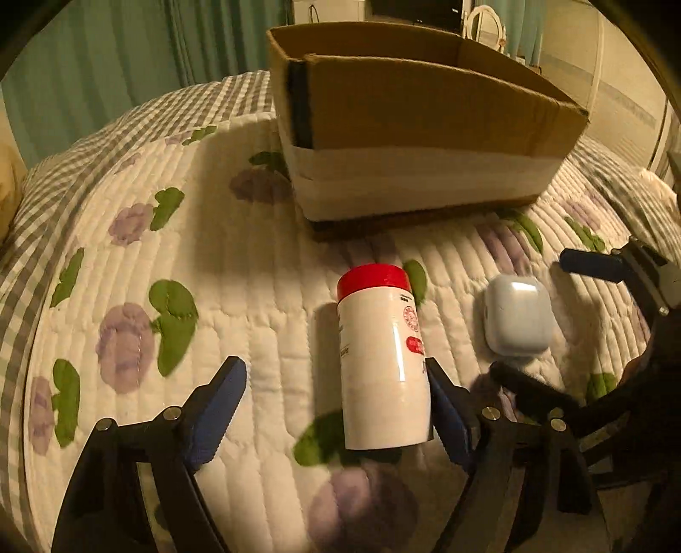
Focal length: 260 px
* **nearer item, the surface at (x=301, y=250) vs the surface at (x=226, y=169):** The surface at (x=301, y=250)
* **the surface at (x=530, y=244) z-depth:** 15.0 centimetres
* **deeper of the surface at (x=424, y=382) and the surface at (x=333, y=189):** The surface at (x=333, y=189)
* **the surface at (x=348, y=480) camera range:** 8.7 centimetres
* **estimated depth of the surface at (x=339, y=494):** 8.3 centimetres
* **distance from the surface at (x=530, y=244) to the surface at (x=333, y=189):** 15.1 centimetres
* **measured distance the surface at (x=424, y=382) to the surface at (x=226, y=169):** 20.0 centimetres
